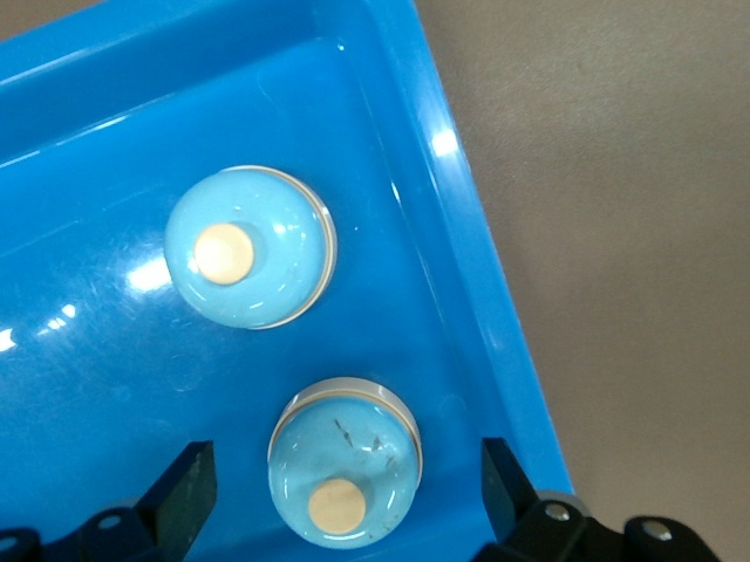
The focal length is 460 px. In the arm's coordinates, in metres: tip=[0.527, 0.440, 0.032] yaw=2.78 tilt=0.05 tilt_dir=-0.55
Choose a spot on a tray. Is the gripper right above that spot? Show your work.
Tray: pixel (131, 98)
Where the gripper would land: (348, 444)
Gap right in the image: about -0.085 m
Gap up in the image: about 0.131 m
Image right, in the arm's axes = (cos(yaw), sin(yaw)) = (cos(2.78), sin(2.78)) = (-0.935, 0.354)
Image up, in the arm's axes = (-sin(yaw), cos(yaw)) = (-0.354, -0.935)
Move = gap right * image right + gap up * image up = -0.085 * (-0.935, 0.354) + 0.131 * (-0.354, -0.935) = (0.033, -0.153) m
New position = tip + move = (0.527, 0.440) + (0.033, -0.153) = (0.560, 0.287) m
Distance to move = sqrt(0.033^2 + (-0.153)^2) = 0.157 m
Lined up (within 0.02 m)? 0.157 >= 0.02, so no
